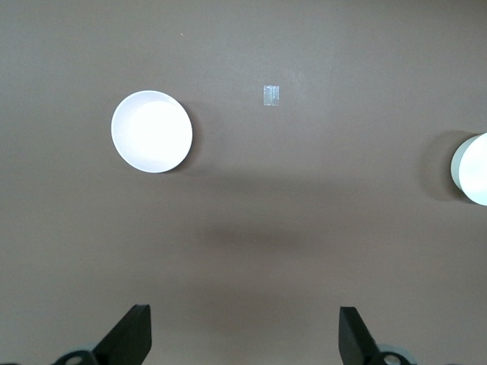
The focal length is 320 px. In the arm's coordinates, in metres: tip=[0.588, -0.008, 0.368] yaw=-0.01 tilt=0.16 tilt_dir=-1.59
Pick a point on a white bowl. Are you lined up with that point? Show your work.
White bowl: pixel (151, 124)
Spot straight below the gripper: (260, 174)
Gap right in the picture ≈ -0.171 m
Gap up in the picture ≈ 0.085 m
Picture right, in the arm's axes = (cos(yaw), sin(yaw)) = (cos(-0.01), sin(-0.01)) = (1.000, -0.010)
Picture up, in the arm's axes = (-sin(yaw), cos(yaw)) = (0.010, 1.000)
Move = gap right × picture right + gap up × picture up = -0.171 × (1.000, -0.010) + 0.085 × (0.010, 1.000) = (-0.170, 0.087) m
New position = tip + move = (0.588, -0.008) + (-0.170, 0.087) = (0.418, 0.079) m
Distance to move = √((-0.170)² + 0.087²) = 0.191 m
Lined up (within 0.02 m)? 0.191 ≥ 0.02, so no
